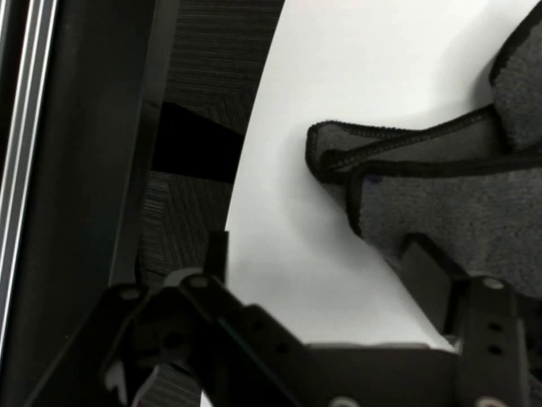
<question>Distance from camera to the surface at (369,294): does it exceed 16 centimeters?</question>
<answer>Yes</answer>
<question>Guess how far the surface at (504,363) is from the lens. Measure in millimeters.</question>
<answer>The depth is 85 millimeters.</answer>
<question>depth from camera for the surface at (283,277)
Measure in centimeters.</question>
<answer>I'd say 25.0 centimeters.</answer>
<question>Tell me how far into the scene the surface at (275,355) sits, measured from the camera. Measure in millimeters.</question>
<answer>Around 84 millimeters.</answer>
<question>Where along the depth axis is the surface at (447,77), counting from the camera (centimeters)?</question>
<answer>Maybe 22.6 centimeters.</answer>
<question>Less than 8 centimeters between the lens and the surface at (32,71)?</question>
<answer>No</answer>
